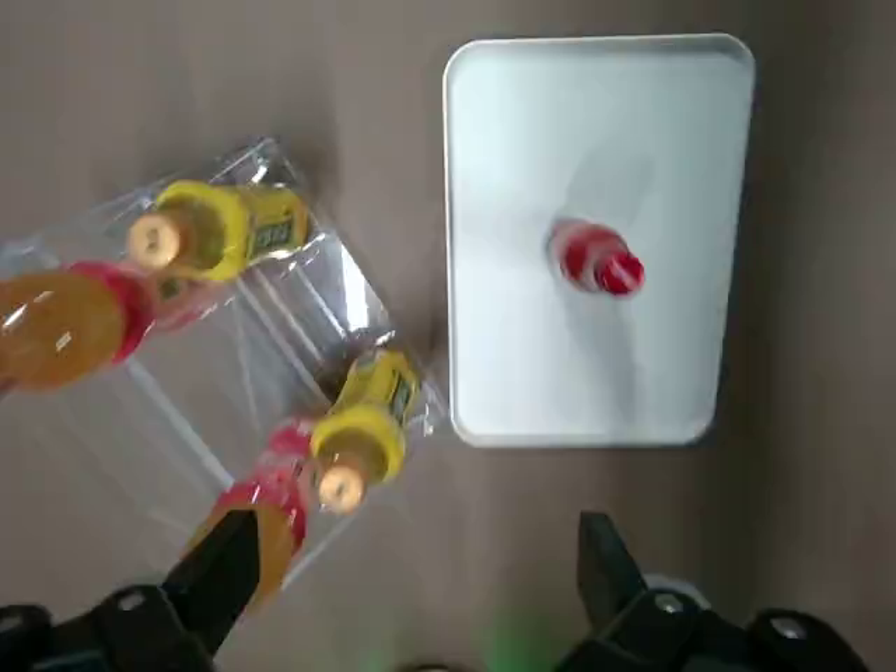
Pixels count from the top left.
Q1. Moving the white rectangular tray at 590,387 so it sits at the red cola bottle: farther from the camera, or closer to the camera?
(A) farther
(B) closer
A1. (B) closer

Q2. Horizontally speaking, does the white rectangular tray at 590,387 need to move left or right to be in the middle of the image?
(A) left
(B) right
A2. (A) left

Q3. To drag the red cola bottle across to the white rectangular tray at 590,387, does it go up or down in the image?
(A) up
(B) down
A3. (B) down

Q4. Which way does the red cola bottle need to move, left or right, to be horizontally centred in the photo?
(A) left
(B) right
A4. (A) left

Q5. width of the white rectangular tray at 590,387 more than 0.1 m?
(A) Yes
(B) No
A5. (A) Yes

